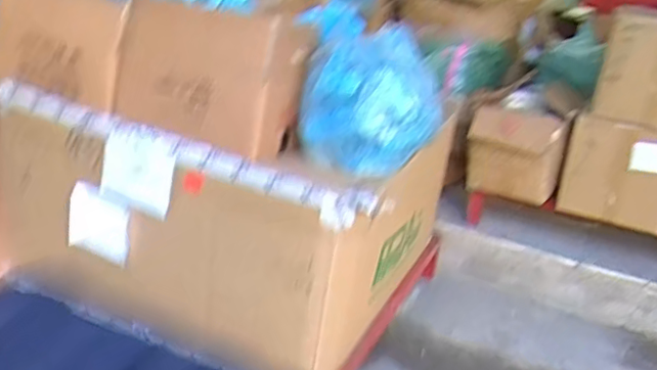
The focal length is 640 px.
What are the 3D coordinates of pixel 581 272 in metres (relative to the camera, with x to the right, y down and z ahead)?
(0.887, 0.307, 2.238)

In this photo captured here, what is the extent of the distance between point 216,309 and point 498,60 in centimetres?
143.5

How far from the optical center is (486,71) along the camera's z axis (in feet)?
7.788

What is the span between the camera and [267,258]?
1.457 meters

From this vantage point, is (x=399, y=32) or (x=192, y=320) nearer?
(x=399, y=32)

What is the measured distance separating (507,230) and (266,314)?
1.400 m

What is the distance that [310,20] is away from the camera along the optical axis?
1596mm

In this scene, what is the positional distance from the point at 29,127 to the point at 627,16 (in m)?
1.599

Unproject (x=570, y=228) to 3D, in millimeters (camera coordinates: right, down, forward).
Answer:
(945, 170, 2495)

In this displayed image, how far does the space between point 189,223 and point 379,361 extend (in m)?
0.902

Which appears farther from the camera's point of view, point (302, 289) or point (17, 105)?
point (17, 105)

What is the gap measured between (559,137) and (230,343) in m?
1.152

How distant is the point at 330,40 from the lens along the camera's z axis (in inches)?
58.84

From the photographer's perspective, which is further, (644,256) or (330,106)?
(644,256)

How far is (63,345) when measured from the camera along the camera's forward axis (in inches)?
7.42

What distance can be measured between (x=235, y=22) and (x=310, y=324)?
702mm

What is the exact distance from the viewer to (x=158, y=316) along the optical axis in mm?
1637

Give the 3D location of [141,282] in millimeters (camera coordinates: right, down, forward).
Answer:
(-473, 248, 1618)

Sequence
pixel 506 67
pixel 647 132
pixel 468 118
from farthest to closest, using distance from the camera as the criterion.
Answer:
pixel 506 67 > pixel 468 118 > pixel 647 132

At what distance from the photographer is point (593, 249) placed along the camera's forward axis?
250.0cm

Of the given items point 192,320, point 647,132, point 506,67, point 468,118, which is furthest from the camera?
point 506,67

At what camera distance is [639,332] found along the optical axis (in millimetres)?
2215

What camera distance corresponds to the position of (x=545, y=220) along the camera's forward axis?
2.487 m
